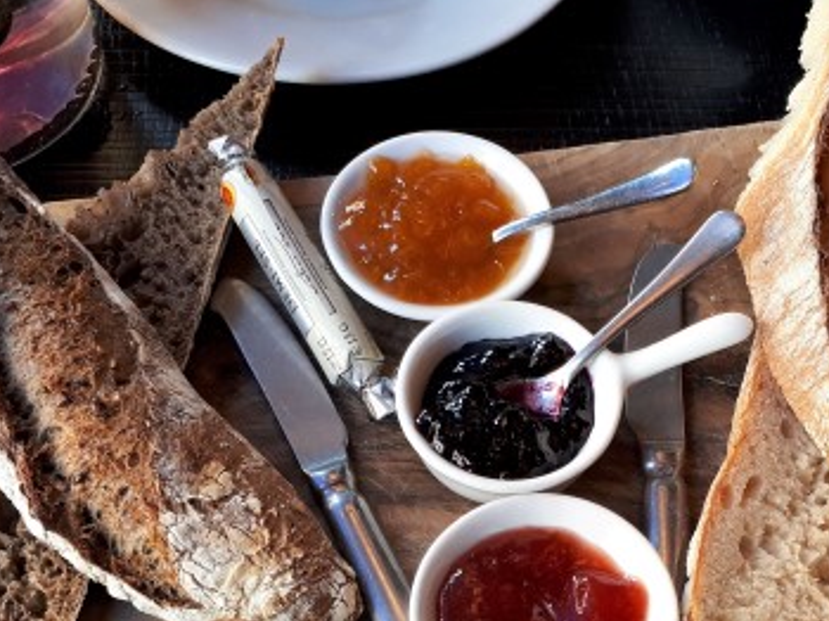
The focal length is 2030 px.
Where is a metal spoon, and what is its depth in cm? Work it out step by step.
Location: (659, 287)
Edges: (522, 406), (740, 219)
Size in pixels = sqrt((740 - 522)^2 + (406 - 219)^2) = 287 px
True size: about 9.9 cm
Distance from the camera = focal length * true size / size in pixels = 2030 * 9.9 / 287 = 70.0 cm
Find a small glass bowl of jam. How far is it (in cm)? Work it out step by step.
Location: (543, 615)
Edges: (408, 615), (678, 615)
Size in pixels = 678 - 408 = 270 px
True size: about 8.7 cm
Distance from the camera = focal length * true size / size in pixels = 2030 * 8.7 / 270 = 65.4 cm
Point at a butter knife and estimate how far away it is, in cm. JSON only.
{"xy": [666, 496], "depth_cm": 69.6}
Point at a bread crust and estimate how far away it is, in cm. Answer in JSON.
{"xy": [785, 489], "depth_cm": 69.6}
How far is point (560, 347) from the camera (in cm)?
70.5
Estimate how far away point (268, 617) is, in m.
0.643
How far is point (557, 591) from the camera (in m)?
0.657
